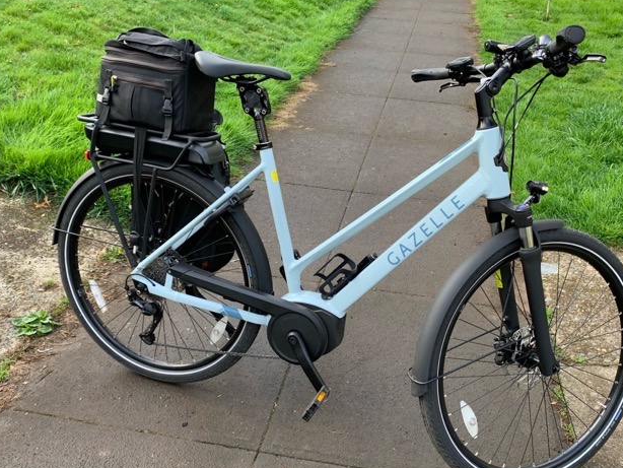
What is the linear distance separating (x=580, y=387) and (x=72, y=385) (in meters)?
2.22

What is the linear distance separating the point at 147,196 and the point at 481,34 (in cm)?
804

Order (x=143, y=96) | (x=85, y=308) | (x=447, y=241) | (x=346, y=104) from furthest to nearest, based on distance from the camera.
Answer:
(x=346, y=104)
(x=447, y=241)
(x=85, y=308)
(x=143, y=96)

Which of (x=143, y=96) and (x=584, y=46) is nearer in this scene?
(x=143, y=96)

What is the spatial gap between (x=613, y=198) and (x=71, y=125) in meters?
3.80

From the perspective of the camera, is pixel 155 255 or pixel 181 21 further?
pixel 181 21

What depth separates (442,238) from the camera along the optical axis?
4.32 m

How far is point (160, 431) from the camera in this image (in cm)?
275

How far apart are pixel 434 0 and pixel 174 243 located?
11.5m

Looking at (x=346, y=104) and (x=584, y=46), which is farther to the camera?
(x=584, y=46)

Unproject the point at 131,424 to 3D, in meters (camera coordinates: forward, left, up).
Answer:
(2.78, 0.73, -0.77)

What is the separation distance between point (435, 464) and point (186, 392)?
1.11m

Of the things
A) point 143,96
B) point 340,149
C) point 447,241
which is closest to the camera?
point 143,96

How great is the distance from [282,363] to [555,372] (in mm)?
1244

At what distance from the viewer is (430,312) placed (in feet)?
7.40

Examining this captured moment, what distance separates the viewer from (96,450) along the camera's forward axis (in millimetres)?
2640

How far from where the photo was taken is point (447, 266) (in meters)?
4.00

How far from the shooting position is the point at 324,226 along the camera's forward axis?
173 inches

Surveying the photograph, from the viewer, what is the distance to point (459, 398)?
2.94m

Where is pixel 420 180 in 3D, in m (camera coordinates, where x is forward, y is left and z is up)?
(2.40, -0.38, 0.19)

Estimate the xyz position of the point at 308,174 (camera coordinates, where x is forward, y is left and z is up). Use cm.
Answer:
(519, 2, 45)

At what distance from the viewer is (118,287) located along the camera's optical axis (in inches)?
143

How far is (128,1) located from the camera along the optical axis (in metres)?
8.53
